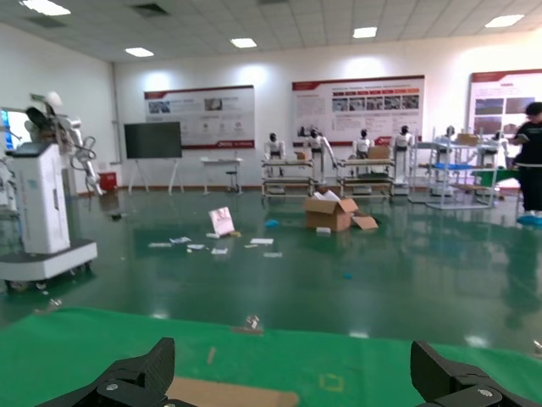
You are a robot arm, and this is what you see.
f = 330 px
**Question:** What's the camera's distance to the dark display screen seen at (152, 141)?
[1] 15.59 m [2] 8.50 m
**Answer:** [2]

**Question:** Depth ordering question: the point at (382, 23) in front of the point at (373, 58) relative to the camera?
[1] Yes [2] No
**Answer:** [1]

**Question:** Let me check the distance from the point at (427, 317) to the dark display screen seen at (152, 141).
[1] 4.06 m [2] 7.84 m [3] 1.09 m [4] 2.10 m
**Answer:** [2]

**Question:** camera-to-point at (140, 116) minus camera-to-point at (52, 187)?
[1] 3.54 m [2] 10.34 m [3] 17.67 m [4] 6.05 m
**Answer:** [4]

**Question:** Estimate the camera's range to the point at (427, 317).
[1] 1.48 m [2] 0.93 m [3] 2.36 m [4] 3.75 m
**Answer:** [3]

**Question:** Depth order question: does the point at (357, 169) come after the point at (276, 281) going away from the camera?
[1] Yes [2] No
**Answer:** [1]

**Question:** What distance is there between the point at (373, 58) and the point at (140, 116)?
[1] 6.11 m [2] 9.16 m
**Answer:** [1]

